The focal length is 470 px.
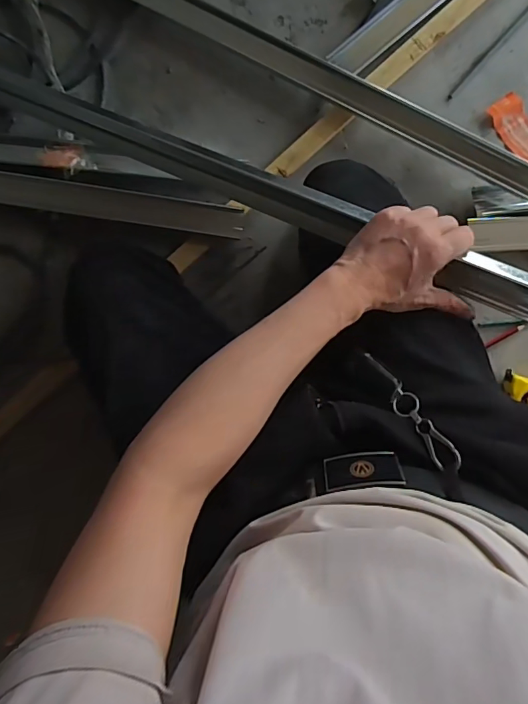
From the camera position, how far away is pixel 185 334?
0.577 meters

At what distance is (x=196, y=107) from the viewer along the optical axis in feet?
2.239

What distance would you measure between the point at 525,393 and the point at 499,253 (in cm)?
20.7

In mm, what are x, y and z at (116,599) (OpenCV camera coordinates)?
(-84, 138, 332)

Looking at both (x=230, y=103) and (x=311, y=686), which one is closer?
(x=311, y=686)

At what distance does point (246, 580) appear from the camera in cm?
34.8

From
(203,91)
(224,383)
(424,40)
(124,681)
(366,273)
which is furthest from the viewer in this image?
(203,91)

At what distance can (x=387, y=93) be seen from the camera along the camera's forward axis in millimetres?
627

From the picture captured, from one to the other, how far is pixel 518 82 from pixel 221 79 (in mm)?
460

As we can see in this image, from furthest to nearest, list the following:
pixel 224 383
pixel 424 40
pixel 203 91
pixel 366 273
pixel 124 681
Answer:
1. pixel 203 91
2. pixel 424 40
3. pixel 366 273
4. pixel 224 383
5. pixel 124 681

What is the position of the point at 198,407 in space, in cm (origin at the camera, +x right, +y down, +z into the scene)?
(-4.8, 3.5, 39.3)

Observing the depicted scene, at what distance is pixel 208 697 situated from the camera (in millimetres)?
272

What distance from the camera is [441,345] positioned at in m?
0.510

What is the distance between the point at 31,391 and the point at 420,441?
0.604m

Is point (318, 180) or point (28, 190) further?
point (28, 190)

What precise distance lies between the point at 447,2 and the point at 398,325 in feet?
1.652

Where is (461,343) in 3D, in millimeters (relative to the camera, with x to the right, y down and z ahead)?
(219, -17, 510)

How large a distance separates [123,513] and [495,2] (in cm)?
80.6

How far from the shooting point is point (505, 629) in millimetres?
300

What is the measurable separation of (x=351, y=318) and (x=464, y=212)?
0.358 m

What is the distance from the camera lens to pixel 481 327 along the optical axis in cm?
70.3

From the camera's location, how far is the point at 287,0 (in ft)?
2.073

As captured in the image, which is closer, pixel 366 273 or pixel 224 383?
pixel 224 383
